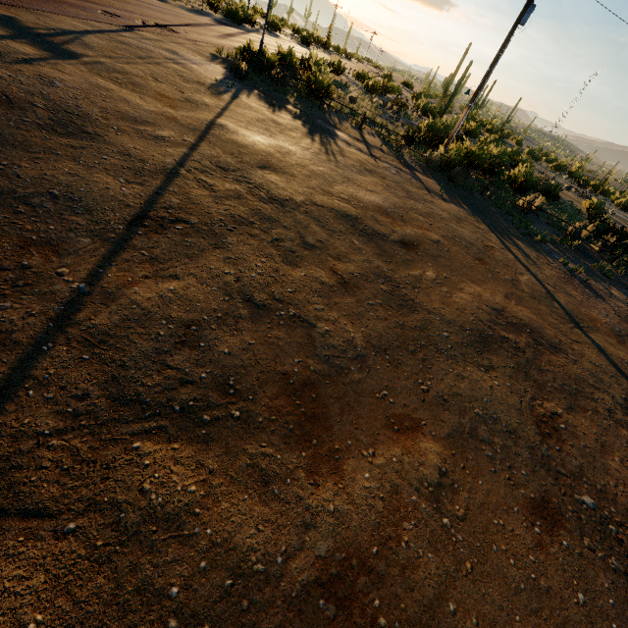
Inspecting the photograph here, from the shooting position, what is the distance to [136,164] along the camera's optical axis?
19.9ft

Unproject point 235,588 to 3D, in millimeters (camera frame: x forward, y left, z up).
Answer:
(2391, 601, -2088)

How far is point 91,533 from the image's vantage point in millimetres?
2312

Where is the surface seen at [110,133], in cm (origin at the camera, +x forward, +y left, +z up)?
(653, 424, 375)

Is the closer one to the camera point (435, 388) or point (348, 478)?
point (348, 478)

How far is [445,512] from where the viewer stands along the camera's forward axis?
341 centimetres

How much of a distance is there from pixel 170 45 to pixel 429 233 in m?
15.4

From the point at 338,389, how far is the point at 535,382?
416 centimetres

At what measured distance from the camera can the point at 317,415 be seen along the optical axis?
3.72m

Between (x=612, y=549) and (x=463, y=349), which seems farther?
(x=463, y=349)

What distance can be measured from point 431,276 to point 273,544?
6.28 meters

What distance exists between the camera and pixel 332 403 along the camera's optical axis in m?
3.91

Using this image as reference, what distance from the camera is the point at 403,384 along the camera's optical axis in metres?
4.59

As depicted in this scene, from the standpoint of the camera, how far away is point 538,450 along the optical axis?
14.9ft

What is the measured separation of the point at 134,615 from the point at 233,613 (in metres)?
0.66

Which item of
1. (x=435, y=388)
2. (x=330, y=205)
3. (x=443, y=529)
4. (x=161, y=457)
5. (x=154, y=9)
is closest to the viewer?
(x=161, y=457)

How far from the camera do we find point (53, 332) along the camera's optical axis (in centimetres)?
328

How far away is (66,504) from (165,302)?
2.29 meters

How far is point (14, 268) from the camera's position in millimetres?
3650

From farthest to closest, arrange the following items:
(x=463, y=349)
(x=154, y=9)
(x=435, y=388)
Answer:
(x=154, y=9) → (x=463, y=349) → (x=435, y=388)

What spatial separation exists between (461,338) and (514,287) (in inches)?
166

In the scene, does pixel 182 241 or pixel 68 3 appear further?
pixel 68 3

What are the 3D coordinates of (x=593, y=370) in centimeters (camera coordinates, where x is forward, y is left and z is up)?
(692, -615, -124)
